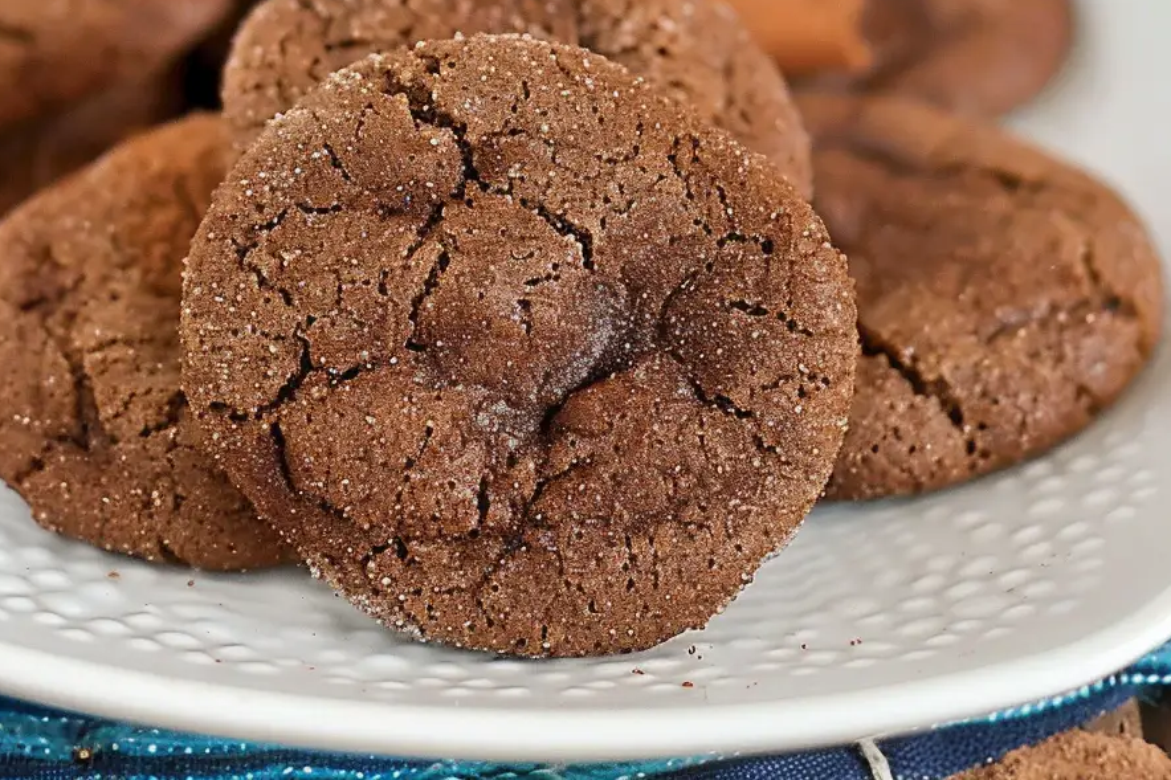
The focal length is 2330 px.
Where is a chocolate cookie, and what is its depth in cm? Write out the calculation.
Location: (518, 344)
Endpoints: (209, 215), (827, 476)
Size in the image = sqrt((827 - 209)^2 + (476 - 215)^2) = 671 px
Actual size: about 6.8 cm
Distance = focal length * actual size / size in the image = 2330 * 6.8 / 671 = 23.6 cm
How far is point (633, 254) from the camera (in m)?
0.237
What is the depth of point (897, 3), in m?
0.335
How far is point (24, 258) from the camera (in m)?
0.265
